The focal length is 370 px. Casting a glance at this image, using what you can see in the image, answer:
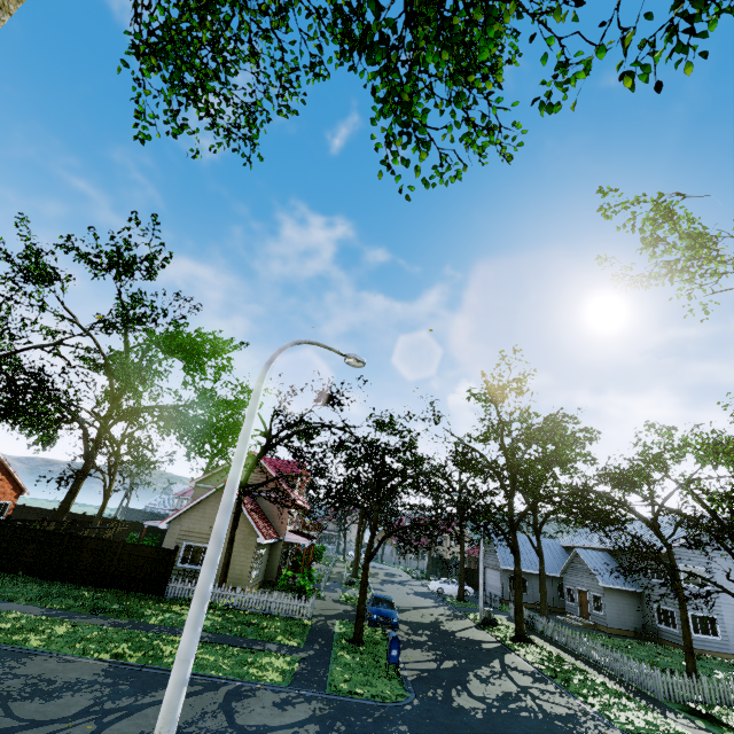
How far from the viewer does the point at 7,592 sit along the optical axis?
16859mm

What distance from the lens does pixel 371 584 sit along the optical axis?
38.6 metres

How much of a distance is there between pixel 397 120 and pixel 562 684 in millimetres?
22307

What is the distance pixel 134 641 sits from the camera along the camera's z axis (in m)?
13.5

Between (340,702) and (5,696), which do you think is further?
(340,702)

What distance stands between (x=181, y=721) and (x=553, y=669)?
16.7 meters

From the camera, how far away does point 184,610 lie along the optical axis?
17.9 m

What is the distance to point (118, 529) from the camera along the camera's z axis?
1363 inches

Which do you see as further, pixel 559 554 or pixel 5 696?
pixel 559 554

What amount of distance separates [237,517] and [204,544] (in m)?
4.18

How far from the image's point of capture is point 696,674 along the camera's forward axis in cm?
1853

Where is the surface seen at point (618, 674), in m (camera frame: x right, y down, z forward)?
(12.35, 15.10, 18.00)

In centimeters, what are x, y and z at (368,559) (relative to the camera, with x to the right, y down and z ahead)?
(9, 955, 1825)

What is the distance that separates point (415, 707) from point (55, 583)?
19320 millimetres

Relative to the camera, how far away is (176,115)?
14312 mm

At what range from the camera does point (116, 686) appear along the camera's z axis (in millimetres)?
10367

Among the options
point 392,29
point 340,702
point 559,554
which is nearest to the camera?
point 392,29

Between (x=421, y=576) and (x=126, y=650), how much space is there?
44836mm

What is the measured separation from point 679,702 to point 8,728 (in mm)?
23359

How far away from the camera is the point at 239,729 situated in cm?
912

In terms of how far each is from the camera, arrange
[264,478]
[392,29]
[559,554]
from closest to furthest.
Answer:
[392,29], [264,478], [559,554]

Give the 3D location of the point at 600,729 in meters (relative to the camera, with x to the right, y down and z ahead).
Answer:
(7.70, 11.97, 12.10)

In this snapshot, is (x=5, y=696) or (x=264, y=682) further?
(x=264, y=682)
